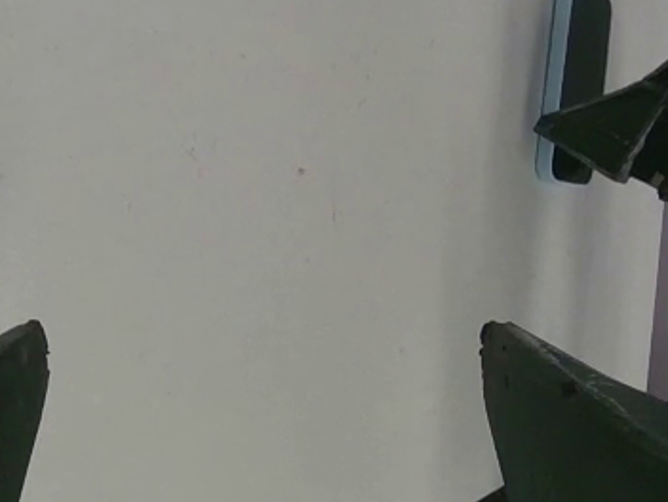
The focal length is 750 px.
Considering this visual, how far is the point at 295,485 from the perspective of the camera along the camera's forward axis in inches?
15.94

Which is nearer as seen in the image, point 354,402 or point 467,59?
point 354,402

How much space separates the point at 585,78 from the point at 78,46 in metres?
0.425

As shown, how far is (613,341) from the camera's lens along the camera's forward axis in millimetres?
721

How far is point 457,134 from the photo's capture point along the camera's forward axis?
482 mm

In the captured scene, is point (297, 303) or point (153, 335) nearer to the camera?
point (153, 335)

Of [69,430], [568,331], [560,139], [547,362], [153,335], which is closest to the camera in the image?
[547,362]

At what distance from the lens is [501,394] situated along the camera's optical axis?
0.451ft

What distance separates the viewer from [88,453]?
302mm

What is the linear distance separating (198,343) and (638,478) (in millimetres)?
271

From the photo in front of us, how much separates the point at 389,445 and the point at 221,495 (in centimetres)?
13.6

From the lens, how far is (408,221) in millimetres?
453

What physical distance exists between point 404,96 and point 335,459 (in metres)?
0.214

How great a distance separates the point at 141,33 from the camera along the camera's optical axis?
297 mm

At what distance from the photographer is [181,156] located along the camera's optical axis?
0.320m

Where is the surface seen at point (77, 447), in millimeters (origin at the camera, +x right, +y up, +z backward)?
(-106, -81, -297)

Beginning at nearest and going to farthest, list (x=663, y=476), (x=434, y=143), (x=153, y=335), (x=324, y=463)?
(x=663, y=476) → (x=153, y=335) → (x=324, y=463) → (x=434, y=143)

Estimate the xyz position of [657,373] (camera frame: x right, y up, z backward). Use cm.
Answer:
(36.3, -13.8, -86.7)

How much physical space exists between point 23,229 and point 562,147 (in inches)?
15.12

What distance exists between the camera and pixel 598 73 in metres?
0.600

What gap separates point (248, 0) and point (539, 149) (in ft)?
0.984

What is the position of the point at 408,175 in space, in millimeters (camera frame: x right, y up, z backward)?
(43, 46, -448)
